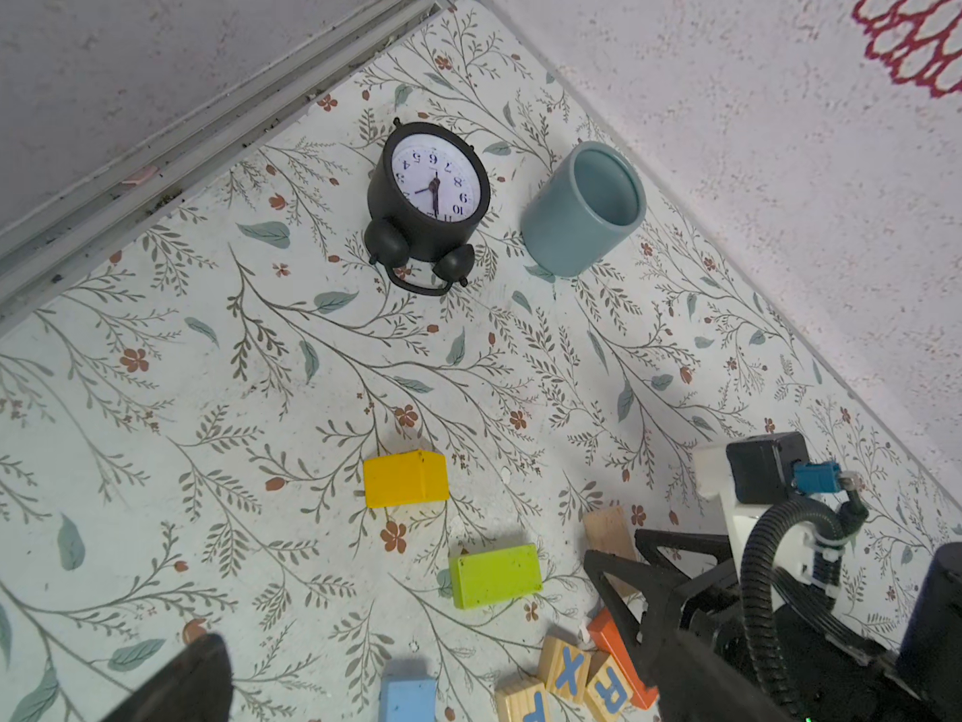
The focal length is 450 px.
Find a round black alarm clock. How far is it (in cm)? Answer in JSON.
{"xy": [430, 192], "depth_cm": 33.9}
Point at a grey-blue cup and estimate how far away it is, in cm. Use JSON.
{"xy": [570, 231], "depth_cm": 35.9}
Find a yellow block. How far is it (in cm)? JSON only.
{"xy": [403, 478], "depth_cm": 28.3}
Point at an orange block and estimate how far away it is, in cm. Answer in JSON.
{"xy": [601, 627], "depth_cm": 31.9}
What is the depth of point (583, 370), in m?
0.392
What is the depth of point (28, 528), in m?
0.223
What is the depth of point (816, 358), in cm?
54.3
